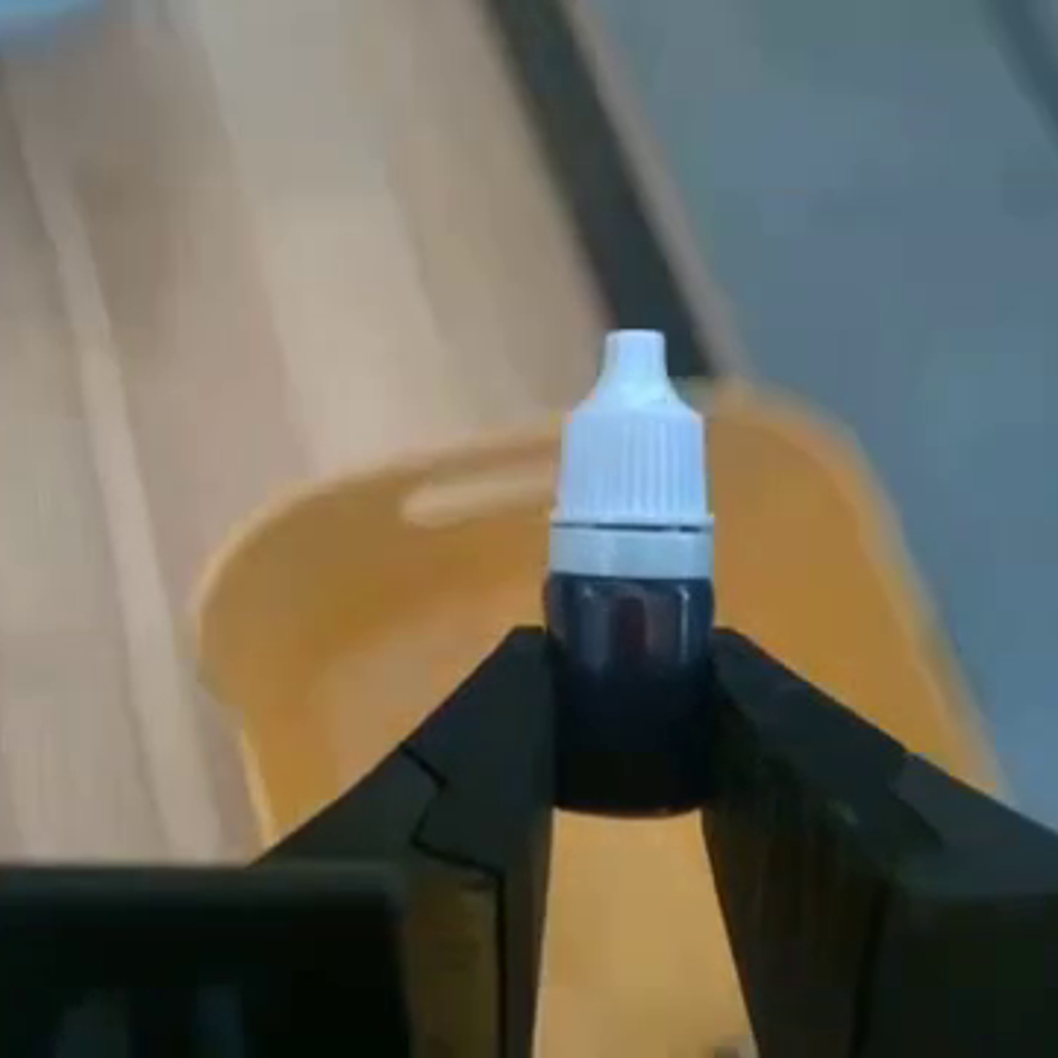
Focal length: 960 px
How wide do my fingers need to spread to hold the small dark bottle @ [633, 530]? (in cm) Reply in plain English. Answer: The real width of the small dark bottle @ [633, 530] is roughly 1.6 centimeters.
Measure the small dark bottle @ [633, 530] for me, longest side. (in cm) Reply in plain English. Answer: The estimate for the length of the small dark bottle @ [633, 530] is 5.1 centimeters.
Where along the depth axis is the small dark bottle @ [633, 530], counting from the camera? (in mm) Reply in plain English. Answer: The small dark bottle @ [633, 530] appears at a camera distance of 97 millimeters.
